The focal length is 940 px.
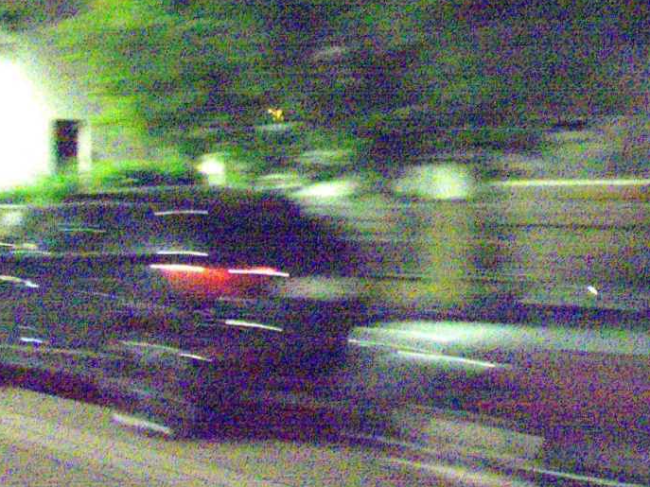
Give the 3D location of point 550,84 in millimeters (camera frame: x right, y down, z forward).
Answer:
(2089, -1431, 8621)

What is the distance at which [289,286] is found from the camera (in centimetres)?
580

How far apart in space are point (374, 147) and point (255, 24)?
3.21 m

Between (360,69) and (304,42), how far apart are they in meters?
0.99

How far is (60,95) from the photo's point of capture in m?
23.0

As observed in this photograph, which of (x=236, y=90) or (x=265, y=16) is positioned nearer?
(x=265, y=16)

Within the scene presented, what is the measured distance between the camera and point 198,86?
996cm

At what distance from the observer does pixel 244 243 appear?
234 inches

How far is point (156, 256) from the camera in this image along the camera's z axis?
19.3 feet

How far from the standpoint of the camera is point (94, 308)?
6.21 meters

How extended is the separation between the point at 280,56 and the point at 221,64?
71cm

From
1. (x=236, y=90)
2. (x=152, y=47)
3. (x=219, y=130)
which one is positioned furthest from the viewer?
(x=219, y=130)

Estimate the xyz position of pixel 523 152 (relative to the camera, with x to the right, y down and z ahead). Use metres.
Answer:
(2.69, -1.19, 12.62)

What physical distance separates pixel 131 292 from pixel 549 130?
263 inches

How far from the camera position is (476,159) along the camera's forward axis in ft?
41.0

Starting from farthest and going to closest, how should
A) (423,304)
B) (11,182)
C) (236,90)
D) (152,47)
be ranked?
(11,182) → (236,90) → (152,47) → (423,304)

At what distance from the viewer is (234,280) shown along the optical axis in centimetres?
572

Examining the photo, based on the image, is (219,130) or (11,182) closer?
(219,130)

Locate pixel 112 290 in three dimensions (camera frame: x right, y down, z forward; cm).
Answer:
(-132, 28, 594)

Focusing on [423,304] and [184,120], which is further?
[184,120]

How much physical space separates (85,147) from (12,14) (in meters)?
13.2

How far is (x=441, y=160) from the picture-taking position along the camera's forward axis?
515 inches

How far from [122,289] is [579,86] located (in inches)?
226
